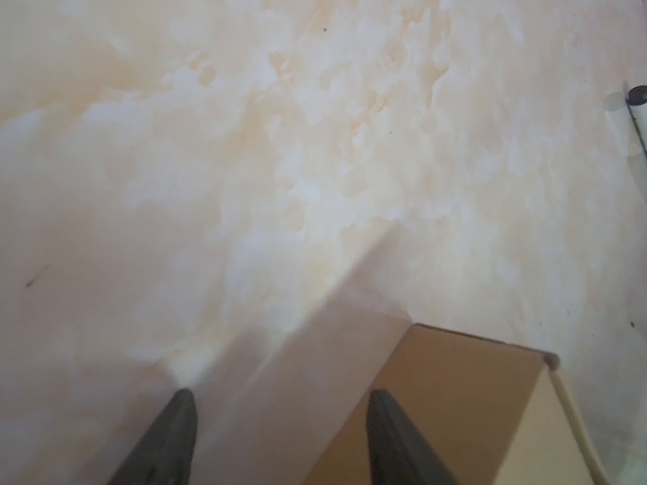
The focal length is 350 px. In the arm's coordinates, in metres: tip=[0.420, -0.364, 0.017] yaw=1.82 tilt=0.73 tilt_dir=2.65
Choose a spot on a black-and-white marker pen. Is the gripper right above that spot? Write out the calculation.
Black-and-white marker pen: at (642, 102)
Going straight down, the gripper lands at: (245, 387)
Error right in the picture ≈ 0.380 m
Error up in the picture ≈ 0.150 m
Picture right, in the arm's axes = (cos(yaw), sin(yaw)) = (cos(1.82), sin(1.82)) = (-0.247, 0.969)
Picture up, in the arm's axes = (-sin(yaw), cos(yaw)) = (-0.969, -0.247)
Move = error right × picture right + error up × picture up = 0.380 × (-0.247, 0.969) + 0.150 × (-0.969, -0.247) = (-0.239, 0.331) m
Goal = tip + move = (0.420, -0.364) + (-0.239, 0.331) = (0.181, -0.033) m
Distance to move = √((-0.239)² + 0.331²) = 0.408 m
Lined up (within 0.02 m)? 0.408 ≥ 0.02, so no
